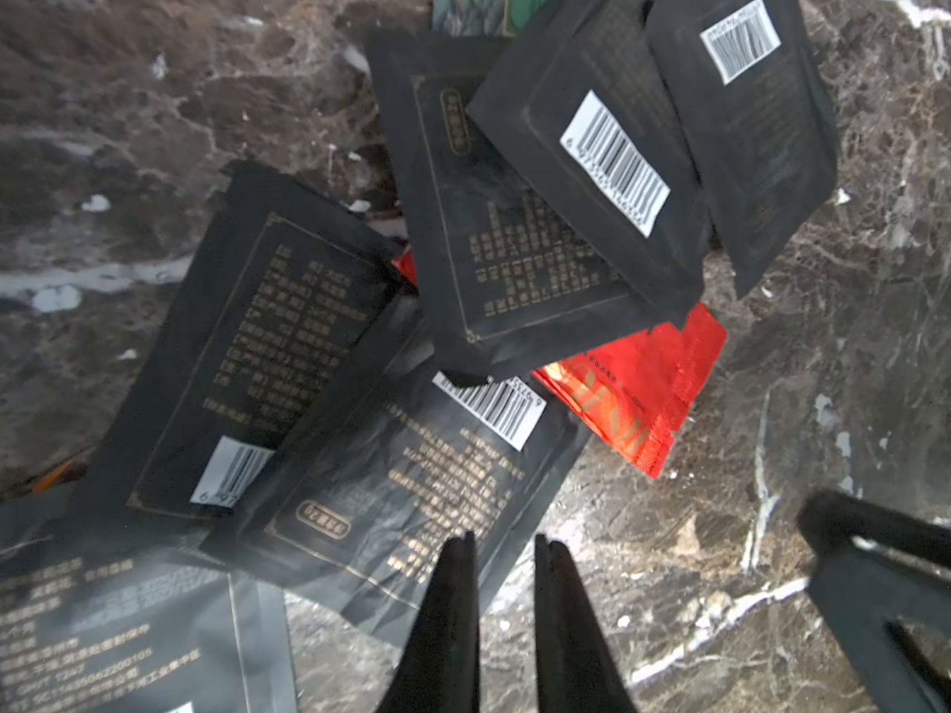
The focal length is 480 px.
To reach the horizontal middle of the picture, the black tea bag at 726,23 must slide left.
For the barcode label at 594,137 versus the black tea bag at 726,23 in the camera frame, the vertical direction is down.
